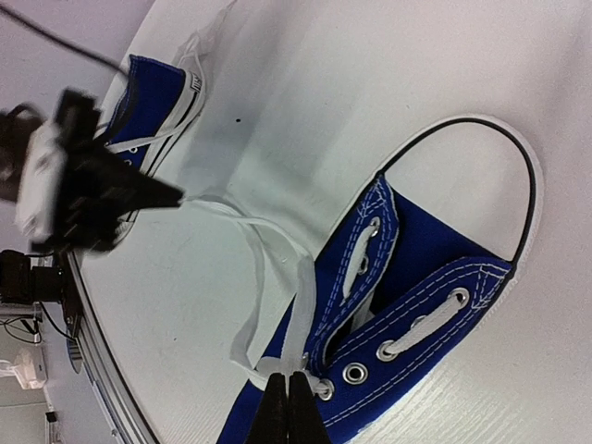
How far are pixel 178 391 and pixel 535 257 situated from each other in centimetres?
30.8

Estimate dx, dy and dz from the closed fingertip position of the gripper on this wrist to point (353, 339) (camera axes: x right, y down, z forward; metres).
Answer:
(0.023, -0.005, 0.024)

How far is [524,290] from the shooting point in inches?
4.91

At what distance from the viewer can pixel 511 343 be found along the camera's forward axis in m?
0.12

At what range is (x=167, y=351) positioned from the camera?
28.3 centimetres

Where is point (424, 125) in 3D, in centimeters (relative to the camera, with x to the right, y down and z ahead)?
(7.6, -5.5, 16.5)

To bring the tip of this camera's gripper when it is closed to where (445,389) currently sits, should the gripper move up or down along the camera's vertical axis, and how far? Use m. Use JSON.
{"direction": "down", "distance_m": 0.038}

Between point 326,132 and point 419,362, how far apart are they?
5.87 inches

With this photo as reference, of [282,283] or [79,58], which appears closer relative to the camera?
[282,283]

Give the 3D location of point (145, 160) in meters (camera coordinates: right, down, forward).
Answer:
(-0.149, -0.064, 0.303)

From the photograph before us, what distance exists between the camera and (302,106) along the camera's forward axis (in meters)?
0.22

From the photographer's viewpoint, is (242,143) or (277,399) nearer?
(277,399)

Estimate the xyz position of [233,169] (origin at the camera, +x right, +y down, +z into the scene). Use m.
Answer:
(-0.045, -0.042, 0.251)

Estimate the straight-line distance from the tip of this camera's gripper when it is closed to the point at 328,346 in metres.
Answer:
0.03

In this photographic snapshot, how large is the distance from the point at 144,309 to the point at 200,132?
0.20 m

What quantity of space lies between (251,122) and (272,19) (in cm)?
10.5

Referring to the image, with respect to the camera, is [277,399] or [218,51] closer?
[277,399]

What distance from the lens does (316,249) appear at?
0.20 m

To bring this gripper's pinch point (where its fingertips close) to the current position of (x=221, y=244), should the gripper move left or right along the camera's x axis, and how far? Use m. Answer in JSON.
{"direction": "left", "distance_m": 0.056}

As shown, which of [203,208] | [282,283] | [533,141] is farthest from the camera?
[203,208]

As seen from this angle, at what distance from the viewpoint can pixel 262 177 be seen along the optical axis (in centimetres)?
23.2

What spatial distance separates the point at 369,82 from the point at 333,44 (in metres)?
0.05

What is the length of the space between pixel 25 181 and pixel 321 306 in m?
0.17

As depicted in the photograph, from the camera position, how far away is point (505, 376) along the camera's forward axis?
0.12m

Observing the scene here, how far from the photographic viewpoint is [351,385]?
0.377ft

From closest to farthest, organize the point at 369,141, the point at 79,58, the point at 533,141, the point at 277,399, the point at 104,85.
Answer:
the point at 277,399 → the point at 533,141 → the point at 369,141 → the point at 79,58 → the point at 104,85

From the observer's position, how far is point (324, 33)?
8.42 inches
